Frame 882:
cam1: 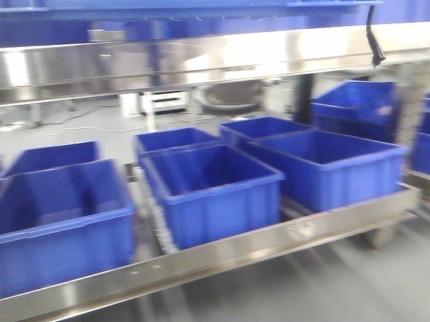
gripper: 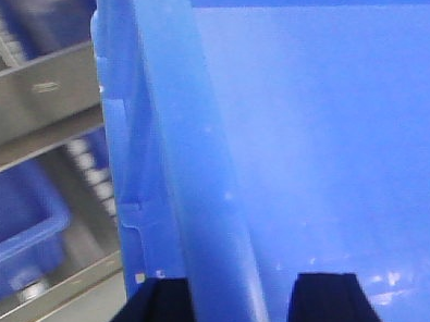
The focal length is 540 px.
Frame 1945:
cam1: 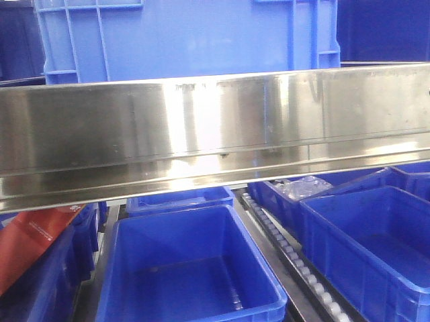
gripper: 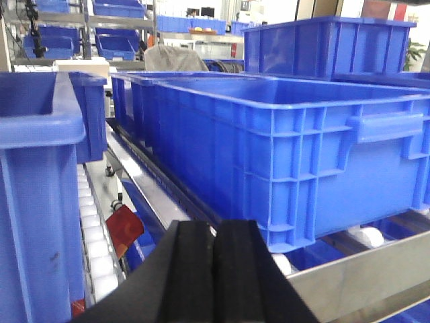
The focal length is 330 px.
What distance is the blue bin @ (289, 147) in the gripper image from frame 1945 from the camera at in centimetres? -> 33.5 cm
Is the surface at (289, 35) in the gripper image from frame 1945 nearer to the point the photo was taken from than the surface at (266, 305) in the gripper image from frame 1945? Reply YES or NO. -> NO
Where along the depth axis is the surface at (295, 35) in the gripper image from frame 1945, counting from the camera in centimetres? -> 102.6 cm
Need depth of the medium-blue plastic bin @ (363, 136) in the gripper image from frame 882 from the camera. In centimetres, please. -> 33.0 cm
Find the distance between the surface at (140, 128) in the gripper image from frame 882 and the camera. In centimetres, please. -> 16.6 cm
